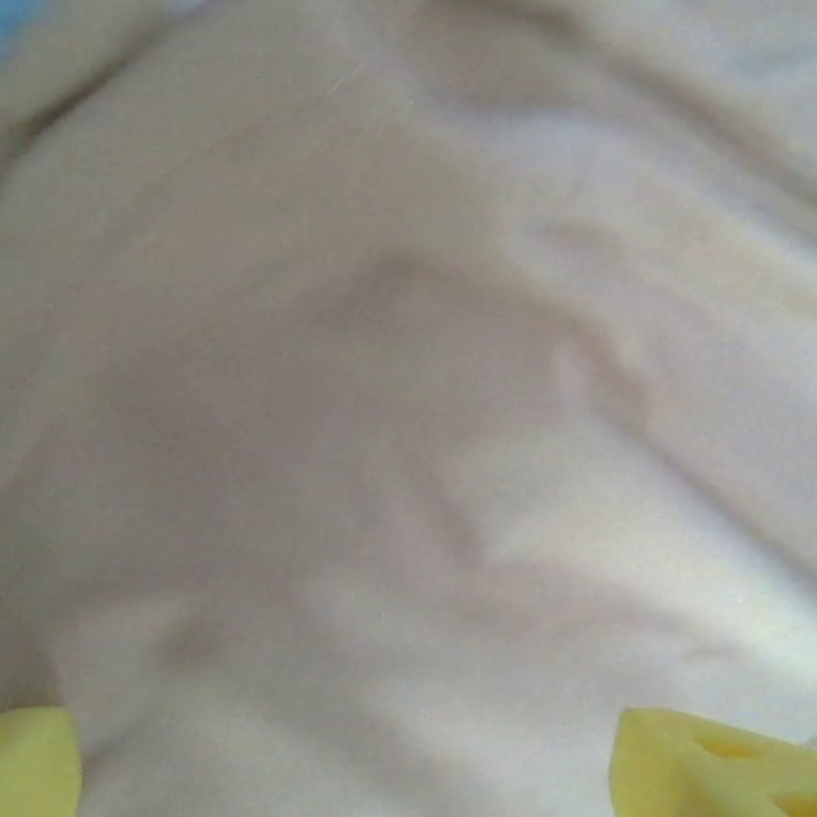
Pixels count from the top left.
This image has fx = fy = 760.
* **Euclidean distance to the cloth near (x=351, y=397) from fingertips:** 5.1 centimeters
